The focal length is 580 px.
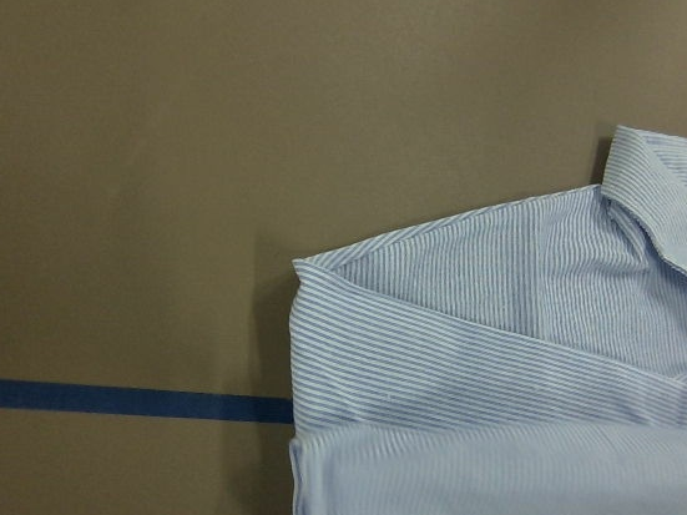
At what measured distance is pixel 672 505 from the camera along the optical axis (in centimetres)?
28.0

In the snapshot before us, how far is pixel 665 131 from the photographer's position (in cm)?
33.4

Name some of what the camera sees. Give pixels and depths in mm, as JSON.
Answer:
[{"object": "shirt", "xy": [501, 380], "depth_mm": 264}]

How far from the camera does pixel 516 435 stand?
25.7 centimetres

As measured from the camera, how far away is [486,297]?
0.902 ft

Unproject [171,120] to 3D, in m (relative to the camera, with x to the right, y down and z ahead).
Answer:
(-0.072, -0.057, 0.241)

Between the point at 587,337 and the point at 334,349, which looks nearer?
the point at 334,349

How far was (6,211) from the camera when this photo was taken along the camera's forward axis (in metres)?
0.214

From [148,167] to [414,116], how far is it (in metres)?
0.126

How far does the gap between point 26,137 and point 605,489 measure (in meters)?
0.290

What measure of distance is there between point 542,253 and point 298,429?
149 mm

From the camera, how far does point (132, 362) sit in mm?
219

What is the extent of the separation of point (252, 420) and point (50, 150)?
5.17 inches

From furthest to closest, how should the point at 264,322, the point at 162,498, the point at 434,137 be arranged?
the point at 434,137, the point at 264,322, the point at 162,498

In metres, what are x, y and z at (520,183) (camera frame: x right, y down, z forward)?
(0.089, -0.037, 0.293)

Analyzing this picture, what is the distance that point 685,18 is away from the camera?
1.168ft

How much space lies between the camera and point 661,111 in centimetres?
33.6

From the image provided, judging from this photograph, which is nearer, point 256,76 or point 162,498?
point 162,498
